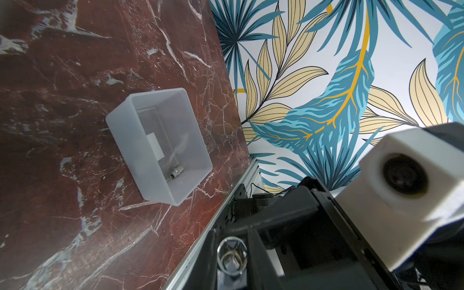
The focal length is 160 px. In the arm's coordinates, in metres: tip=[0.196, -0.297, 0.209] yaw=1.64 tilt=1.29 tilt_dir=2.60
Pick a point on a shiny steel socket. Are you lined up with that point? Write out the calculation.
Shiny steel socket: at (231, 254)
Where the gripper would land if it went straight down: (70, 231)
Gap right in the image: about -0.019 m, after correcting for the viewing angle (in raw pixels, the point is right of the landing spot)
Gap up in the image: about -0.006 m
Image right, in the arm's axes = (cos(yaw), sin(yaw)) = (cos(1.64), sin(1.64)) = (-0.069, 0.998)
Image up, in the arm's axes = (-sin(yaw), cos(yaw)) = (-0.998, -0.069)
Move = gap right * image right + gap up * image up = -0.019 * (-0.069, 0.998) + (-0.006) * (-0.998, -0.069) = (0.007, -0.019) m
Target = tip + move = (0.196, -0.297) + (0.007, -0.019) = (0.203, -0.316) m
Length of the move = sqrt(0.007^2 + (-0.019)^2) = 0.02025 m
Lined up (within 0.02 m)? 0.02025 >= 0.02, so no
